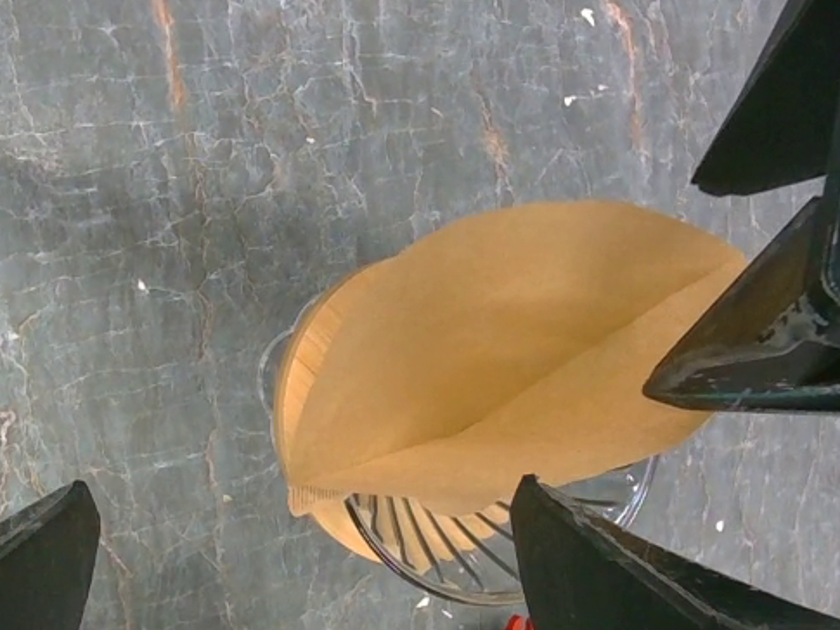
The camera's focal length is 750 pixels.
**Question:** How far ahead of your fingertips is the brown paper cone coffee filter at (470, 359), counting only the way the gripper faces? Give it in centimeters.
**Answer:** Roughly 6.1 centimeters.

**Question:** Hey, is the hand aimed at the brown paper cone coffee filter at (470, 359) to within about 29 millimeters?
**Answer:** No.

